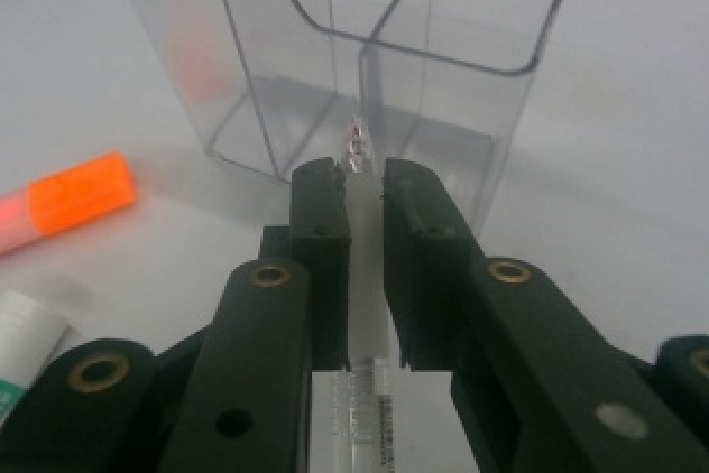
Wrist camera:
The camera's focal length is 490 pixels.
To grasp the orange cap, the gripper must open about 23mm.
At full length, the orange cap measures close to 40mm.
